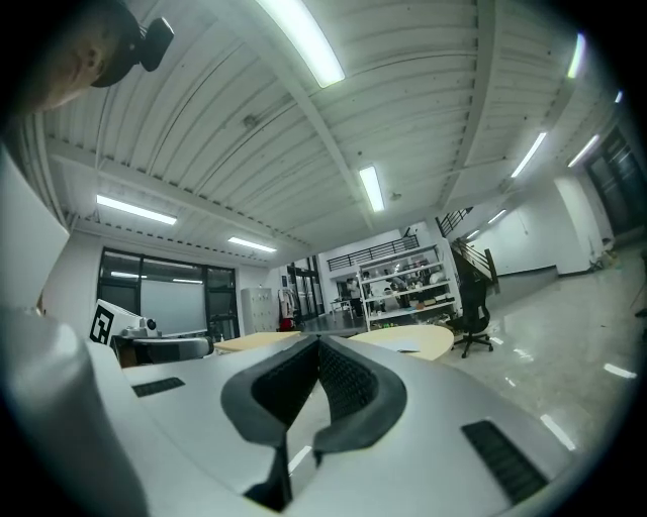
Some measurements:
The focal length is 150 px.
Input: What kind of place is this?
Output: A large indoor workshop or office
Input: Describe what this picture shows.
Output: A wide fisheye view past a grey gripper with black fingertips shows a large bright room with tables, a black office chair, white shelves and stairs, and part of a person's face at the top left.
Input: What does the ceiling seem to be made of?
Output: It seems to be made of ribbed metal sheeting painted white.
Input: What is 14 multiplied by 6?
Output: 14 multiplied by 6 is 84.
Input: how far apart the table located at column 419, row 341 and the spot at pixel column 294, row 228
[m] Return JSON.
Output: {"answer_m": 3.23}
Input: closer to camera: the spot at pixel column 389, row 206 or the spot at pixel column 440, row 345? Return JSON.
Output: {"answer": "spot at pixel column 440, row 345"}
